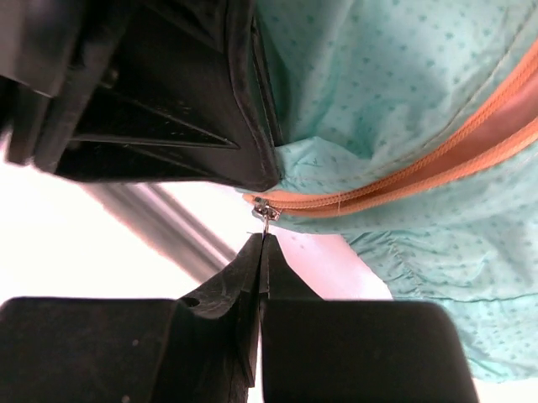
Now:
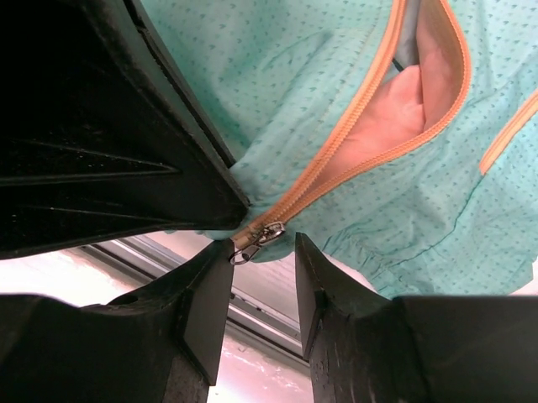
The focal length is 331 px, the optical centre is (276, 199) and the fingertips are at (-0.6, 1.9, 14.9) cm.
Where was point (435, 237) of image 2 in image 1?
[508, 290]
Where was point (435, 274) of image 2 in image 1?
[483, 327]
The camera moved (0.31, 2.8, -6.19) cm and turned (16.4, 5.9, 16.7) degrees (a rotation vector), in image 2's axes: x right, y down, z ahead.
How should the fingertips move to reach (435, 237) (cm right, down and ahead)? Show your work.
In image 1: (508, 290)
Lens distortion: small
With the camera's turn undone = (508, 290) rotated by (-16.4, -5.9, -16.7) degrees = (509, 319)
Parallax in y = 319 - 237 = 82 px
Pixels from centre = 319 - 199 = 120 px
Depth = (focal length * move down - pixels from centre * move ahead) / parallax = (331 * 2.8 - 120 * (-6.19)) / 82 = (926.8 - (-742.8)) / 82 = 1669.6 / 82 = 20.4 cm
Right of the camera = (x - centre x) * depth / focal length = (435 - 276) * 20.4 / 331 = 9.8 cm
Down from the camera = (y - centre y) * depth / focal length = (237 - 199) * 20.4 / 331 = 2.3 cm
Offset = (right, down, depth) - fingertips = (9.8, 2.3, 20.4) - (-0.6, 1.9, 14.9) = (10.4, 0.4, 5.5) cm
Between the fingers? no
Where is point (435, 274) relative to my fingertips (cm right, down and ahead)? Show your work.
In image 1: (483, 327)
Lens distortion: small
With the camera's turn undone = (483, 327) rotated by (-16.4, -5.9, -16.7) degrees = (505, 368)
Parallax in y = 368 - 274 = 94 px
Pixels from centre = 368 - 199 = 169 px
Depth = (focal length * move down - pixels from centre * move ahead) / parallax = (331 * 2.8 - 169 * (-6.19)) / 94 = (926.8 - (-1046.11)) / 94 = 1972.91 / 94 = 21.0 cm
Right of the camera = (x - centre x) * depth / focal length = (435 - 276) * 21.0 / 331 = 10.1 cm
Down from the camera = (y - centre y) * depth / focal length = (274 - 199) * 21.0 / 331 = 4.8 cm
Offset = (right, down, depth) - fingertips = (10.1, 4.8, 21.0) - (-0.6, 1.9, 14.9) = (10.7, 2.9, 6.1) cm
Between the fingers? no
